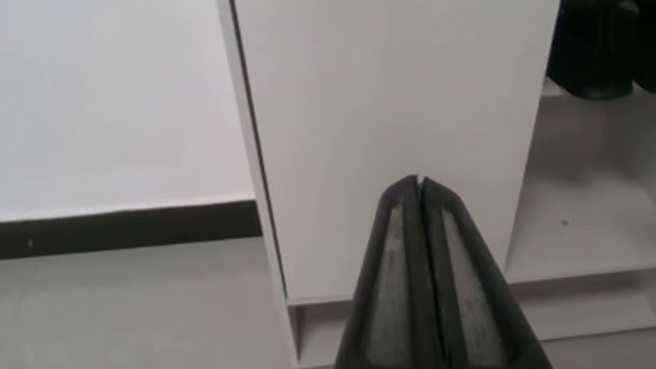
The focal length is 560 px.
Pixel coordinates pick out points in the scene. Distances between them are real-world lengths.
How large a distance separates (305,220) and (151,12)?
27.6cm

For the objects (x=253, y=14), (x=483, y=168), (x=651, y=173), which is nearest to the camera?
(x=253, y=14)

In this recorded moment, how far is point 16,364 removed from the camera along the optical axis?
613mm

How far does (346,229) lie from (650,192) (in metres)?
0.362

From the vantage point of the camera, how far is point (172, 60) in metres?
0.588

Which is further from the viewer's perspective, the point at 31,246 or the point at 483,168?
the point at 31,246

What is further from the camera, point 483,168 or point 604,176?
point 604,176

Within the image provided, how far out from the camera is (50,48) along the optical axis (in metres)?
0.577

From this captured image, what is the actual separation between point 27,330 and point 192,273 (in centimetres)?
18.8

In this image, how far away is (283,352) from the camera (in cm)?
59.9

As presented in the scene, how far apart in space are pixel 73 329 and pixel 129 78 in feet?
0.944

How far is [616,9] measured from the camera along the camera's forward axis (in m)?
0.479

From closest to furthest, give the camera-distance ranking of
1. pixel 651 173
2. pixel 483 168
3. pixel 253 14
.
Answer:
pixel 253 14, pixel 483 168, pixel 651 173

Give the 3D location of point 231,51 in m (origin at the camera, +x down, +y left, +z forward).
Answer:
(-0.081, 0.058, 0.349)

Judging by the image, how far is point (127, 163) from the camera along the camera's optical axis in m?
0.657

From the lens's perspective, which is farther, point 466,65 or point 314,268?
point 314,268

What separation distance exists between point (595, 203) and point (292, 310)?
13.45 inches

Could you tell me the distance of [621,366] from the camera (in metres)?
0.561

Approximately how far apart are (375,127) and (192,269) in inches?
15.19

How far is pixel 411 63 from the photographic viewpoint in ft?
1.183

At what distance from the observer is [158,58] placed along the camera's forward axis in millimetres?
587

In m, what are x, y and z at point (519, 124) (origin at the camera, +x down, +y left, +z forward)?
(-0.044, -0.139, 0.394)

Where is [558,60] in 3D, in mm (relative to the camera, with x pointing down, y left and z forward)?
(-105, -194, 459)
